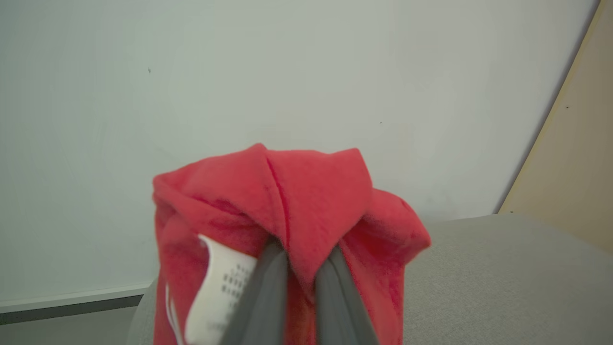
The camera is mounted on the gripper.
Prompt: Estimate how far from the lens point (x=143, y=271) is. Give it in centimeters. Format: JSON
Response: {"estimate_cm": 57.7}

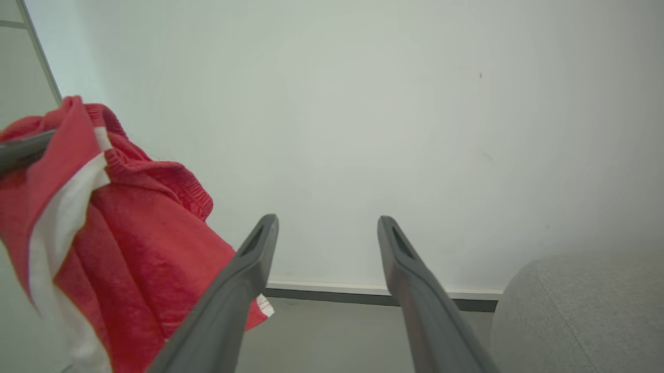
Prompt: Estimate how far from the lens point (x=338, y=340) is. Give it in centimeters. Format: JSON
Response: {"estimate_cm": 68.5}

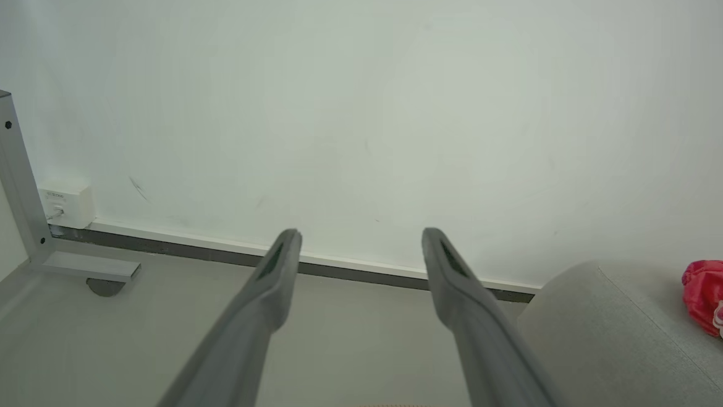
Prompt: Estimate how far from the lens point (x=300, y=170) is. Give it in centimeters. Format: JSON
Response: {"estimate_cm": 64.9}

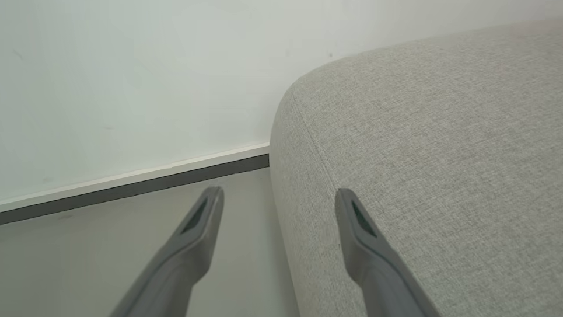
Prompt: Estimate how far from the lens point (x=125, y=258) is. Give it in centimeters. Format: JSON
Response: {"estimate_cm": 55.8}

